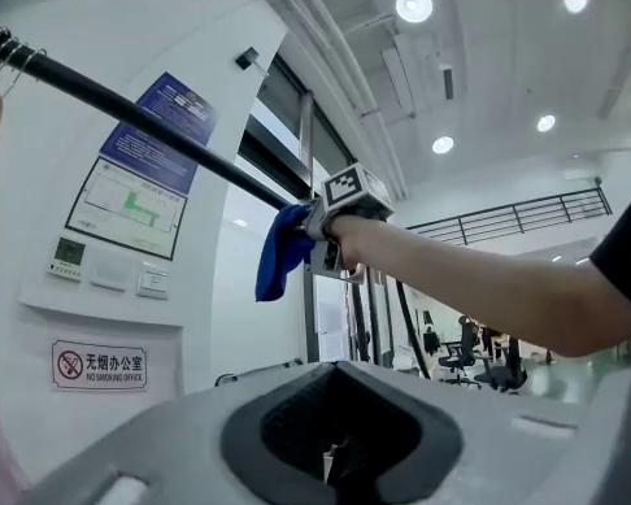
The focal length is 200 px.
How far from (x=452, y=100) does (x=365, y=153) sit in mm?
2140

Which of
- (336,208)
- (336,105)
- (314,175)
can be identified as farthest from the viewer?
(336,105)

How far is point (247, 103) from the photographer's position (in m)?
0.905

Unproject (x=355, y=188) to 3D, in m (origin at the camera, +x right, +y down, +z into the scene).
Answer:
(0.051, -0.085, 0.250)

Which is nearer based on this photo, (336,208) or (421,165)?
(336,208)

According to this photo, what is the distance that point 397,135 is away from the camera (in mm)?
3813

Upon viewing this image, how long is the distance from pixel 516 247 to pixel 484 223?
2.906ft

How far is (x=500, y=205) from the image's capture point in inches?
131.99

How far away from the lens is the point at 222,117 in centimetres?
75.0

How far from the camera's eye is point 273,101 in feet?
6.343

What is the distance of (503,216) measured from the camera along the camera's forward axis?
10.848 ft

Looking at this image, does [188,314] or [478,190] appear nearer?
[188,314]

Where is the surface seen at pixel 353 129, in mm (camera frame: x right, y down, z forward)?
(609, -2127, 3055)

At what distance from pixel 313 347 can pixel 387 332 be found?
225.4cm

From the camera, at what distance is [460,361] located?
2.264m

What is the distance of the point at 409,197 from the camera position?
188.46 inches

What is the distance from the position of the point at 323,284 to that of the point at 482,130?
4.945 m

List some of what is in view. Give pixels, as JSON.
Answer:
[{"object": "pole", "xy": [144, 116]}]
